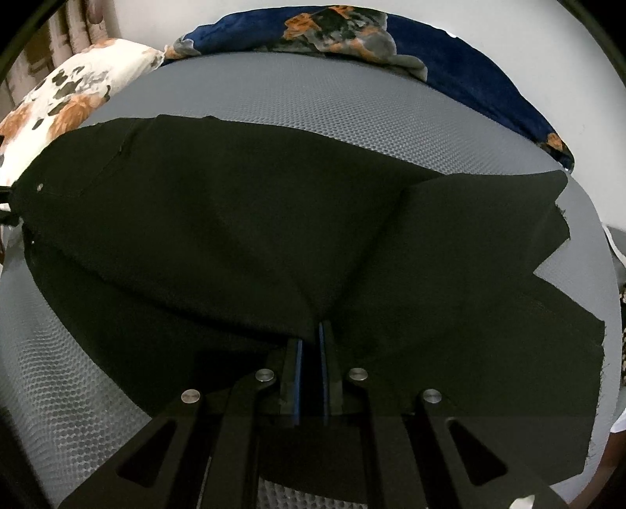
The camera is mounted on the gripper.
In this picture, how far from the camera is the spot at (276, 426)? In centimeters, please.
6.2 centimeters or so.
i need the depth for the spot at (255, 322)
In centimeters, please.
That's 11.7 centimeters.
In this picture, how far from the camera is the spot at (355, 318)? In centimeters, please.
I'd estimate 12.5 centimeters.
What's the camera's distance to the spot at (348, 127)? In centimeters, please.
About 21.4 centimeters.
Estimate depth: the spot at (351, 267). In centimeters, please.
The camera is 13.7 centimeters from the spot at (351, 267).
Depth of the spot at (441, 302) from the viewer? In centimeters, please.
12.6 centimeters from the camera.
Tell me the distance between the camera and the spot at (164, 352). In centimeters, please.
Close to 11.1 centimeters.
